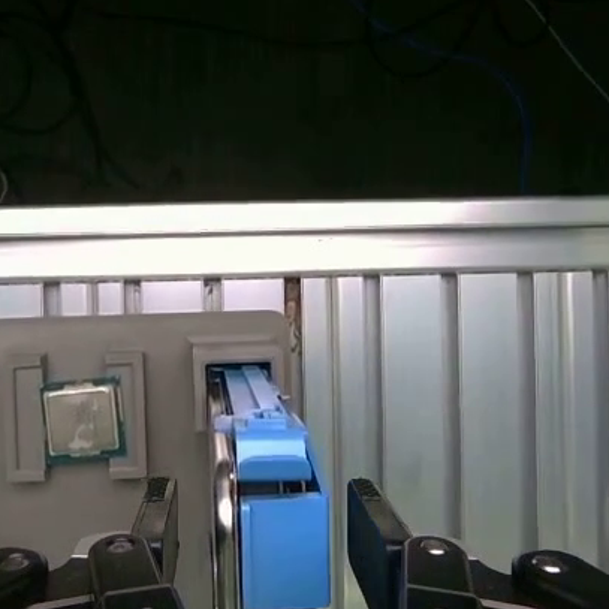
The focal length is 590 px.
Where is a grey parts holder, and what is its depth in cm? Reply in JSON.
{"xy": [165, 338], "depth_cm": 28.6}
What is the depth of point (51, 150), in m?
1.108
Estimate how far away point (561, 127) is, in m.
1.137
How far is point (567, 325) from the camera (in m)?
0.300
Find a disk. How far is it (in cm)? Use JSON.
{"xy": [270, 503], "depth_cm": 13.6}
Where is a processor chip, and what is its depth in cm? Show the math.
Position in the image: (83, 421)
Edges: (43, 422), (122, 417)
Span in the image = √((122 - 43)² + (422 - 417)²) = 79 px
Actual span ≈ 3.7 cm
Depth = focal length × actual span / span in the image = 590 × 3.7 / 79 = 27.6 cm
